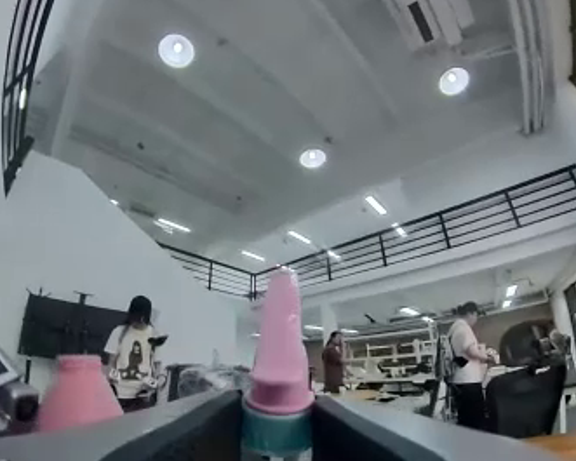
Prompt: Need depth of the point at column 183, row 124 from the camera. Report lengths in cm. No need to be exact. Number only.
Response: 361

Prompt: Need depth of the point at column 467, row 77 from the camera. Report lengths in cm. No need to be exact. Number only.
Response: 311

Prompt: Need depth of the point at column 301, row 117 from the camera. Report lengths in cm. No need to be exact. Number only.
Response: 373

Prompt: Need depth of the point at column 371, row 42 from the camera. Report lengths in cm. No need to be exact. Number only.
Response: 295

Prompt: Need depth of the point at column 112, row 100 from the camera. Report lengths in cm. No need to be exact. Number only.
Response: 310

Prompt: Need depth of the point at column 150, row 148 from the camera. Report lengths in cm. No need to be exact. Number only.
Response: 381

